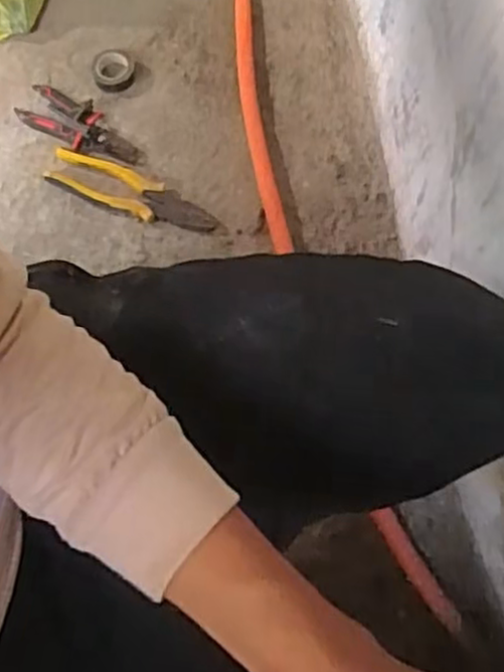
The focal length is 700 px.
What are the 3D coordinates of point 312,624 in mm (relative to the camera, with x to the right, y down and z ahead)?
(23, 109, 298)

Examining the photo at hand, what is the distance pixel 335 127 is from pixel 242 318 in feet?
1.65

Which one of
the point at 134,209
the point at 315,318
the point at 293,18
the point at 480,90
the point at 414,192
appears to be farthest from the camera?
the point at 293,18

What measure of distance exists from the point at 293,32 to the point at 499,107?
49.2 centimetres

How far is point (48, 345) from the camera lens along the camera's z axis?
326mm

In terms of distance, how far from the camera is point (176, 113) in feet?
2.87

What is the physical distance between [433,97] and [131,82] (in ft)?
1.39

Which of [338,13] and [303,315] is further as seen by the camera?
[338,13]

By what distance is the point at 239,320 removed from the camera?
1.446ft

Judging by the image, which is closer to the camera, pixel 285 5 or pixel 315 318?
pixel 315 318

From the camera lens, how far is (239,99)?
87.1 centimetres

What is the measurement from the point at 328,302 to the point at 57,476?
202mm

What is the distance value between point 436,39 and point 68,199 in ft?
1.53

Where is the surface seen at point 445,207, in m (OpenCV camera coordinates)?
(0.172, -0.116, 0.622)

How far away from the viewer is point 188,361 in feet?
1.42

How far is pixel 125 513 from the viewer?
314mm

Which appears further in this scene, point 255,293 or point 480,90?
point 480,90

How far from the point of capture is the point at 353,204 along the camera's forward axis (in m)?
0.84

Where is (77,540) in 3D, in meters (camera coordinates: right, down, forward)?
(-0.081, 0.092, 0.341)

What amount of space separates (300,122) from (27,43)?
0.40 meters

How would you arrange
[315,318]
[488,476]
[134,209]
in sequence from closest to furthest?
[315,318]
[488,476]
[134,209]

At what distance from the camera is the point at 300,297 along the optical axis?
450 millimetres

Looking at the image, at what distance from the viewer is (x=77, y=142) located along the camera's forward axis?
2.771 ft
